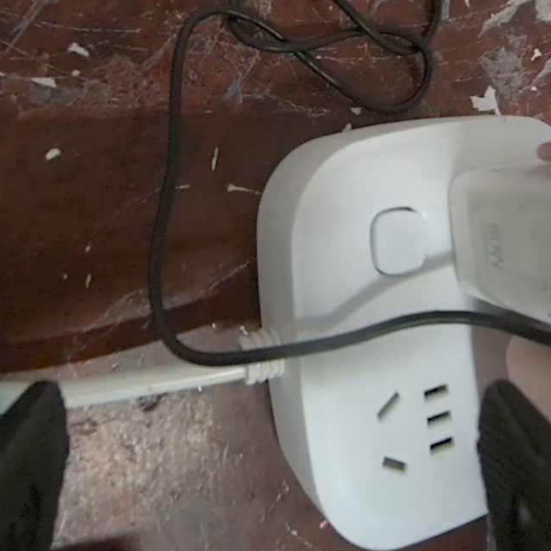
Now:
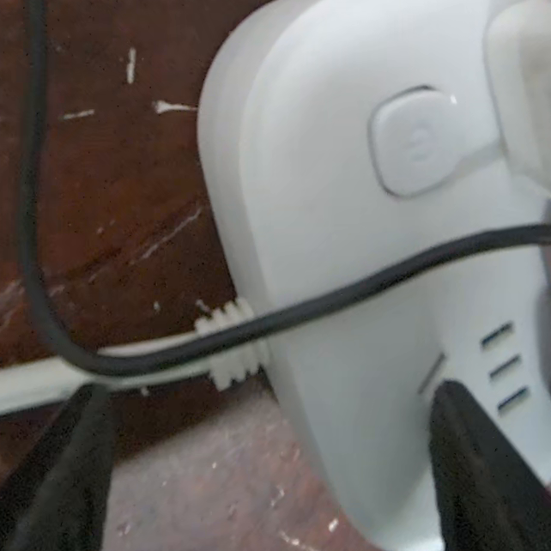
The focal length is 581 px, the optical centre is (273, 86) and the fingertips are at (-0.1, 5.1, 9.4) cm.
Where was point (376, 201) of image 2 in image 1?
[371, 276]
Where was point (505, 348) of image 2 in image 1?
[441, 403]
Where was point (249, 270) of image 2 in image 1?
[281, 310]
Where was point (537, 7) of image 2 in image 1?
[481, 174]
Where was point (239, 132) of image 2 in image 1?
[292, 222]
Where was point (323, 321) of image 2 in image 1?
[323, 354]
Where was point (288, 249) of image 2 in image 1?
[313, 301]
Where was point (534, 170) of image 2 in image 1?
[470, 275]
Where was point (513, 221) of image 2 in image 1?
[454, 306]
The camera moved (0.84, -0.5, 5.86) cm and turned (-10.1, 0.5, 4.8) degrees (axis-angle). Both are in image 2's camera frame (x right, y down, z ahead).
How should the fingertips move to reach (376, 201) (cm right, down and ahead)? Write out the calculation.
Same point in image 1: (371, 276)
Lens distortion: small, but non-square pixels can throw off triangulation
Depth ≈ 9.1 cm
Right of the camera = (x - centre x) × depth / focal length = (376 - 273) × 9.1 / 581 = 1.6 cm
Down from the camera = (y - centre y) × depth / focal length = (201 - 86) × 9.1 / 581 = 1.8 cm
From the fingertips = (right, down, depth) - fingertips = (1.6, 1.8, 9.1) - (-0.1, 5.1, 9.4) = (1.7, -3.3, -0.3) cm
If I closed now, would that point be between the fingertips? no
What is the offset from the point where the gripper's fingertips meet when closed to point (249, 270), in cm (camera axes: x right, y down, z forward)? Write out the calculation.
Same point in image 1: (281, 310)
Lens distortion: small, but non-square pixels can throw off triangulation
Depth ≈ 9.0 cm
Right of the camera ≈ -0.4 cm
Down from the camera ≈ 2.7 cm
From the fingertips = (right, down, depth) - fingertips = (-0.4, 2.7, 9.0) - (-0.1, 5.1, 9.4) = (-0.3, -2.4, -0.4) cm
If I closed now, would that point be between the fingertips? no
